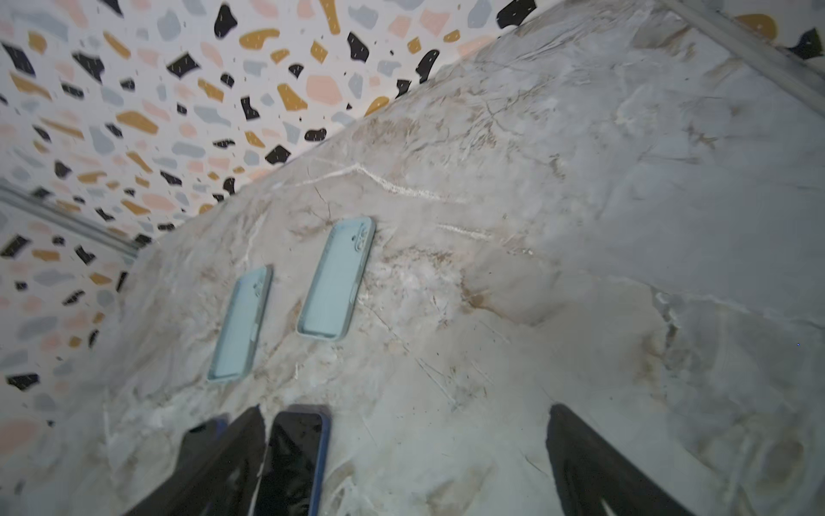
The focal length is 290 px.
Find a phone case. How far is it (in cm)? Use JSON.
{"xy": [325, 316], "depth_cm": 34.3}
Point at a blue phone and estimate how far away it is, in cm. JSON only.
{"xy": [299, 436], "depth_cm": 27.9}
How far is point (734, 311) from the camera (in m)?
0.183
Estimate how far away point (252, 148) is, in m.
0.596
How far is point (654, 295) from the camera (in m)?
0.205
